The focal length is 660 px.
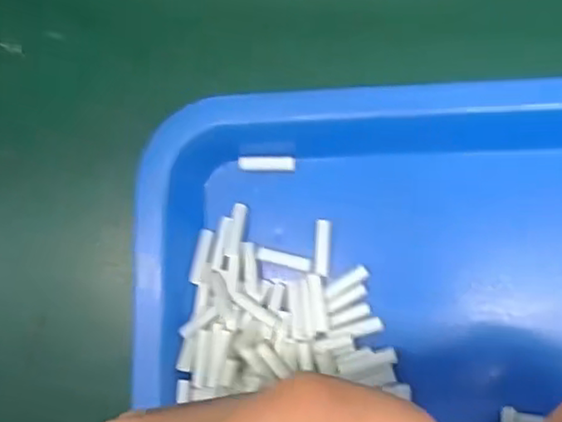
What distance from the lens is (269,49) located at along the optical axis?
0.297 m

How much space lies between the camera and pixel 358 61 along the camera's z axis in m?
0.295

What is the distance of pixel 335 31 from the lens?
0.960 feet

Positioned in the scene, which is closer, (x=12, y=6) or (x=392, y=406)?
(x=392, y=406)

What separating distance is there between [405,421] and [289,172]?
15.9cm

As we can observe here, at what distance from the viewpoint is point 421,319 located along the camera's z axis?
26.0 centimetres

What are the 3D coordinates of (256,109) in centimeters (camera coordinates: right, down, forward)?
(-1.0, -4.1, 26.5)

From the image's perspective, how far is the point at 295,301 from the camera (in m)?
0.261

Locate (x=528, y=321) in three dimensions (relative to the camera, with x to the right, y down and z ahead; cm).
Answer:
(9.7, 4.3, 25.6)

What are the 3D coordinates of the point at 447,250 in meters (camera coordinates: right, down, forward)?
(0.067, 0.016, 0.263)

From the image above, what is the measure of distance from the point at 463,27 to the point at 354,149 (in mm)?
76

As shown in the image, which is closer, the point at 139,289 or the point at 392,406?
the point at 392,406

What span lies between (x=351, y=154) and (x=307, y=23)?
0.067 metres

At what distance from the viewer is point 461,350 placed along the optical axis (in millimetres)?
257

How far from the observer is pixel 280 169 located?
27.2 cm

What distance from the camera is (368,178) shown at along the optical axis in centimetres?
26.7

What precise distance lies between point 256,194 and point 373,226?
5.0cm

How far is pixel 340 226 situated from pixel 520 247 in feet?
0.235

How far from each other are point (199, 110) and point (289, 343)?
0.097 m

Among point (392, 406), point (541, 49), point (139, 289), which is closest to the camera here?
point (392, 406)

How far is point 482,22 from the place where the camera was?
284mm

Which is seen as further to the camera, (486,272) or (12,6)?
(12,6)

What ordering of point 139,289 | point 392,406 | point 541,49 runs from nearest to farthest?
1. point 392,406
2. point 139,289
3. point 541,49
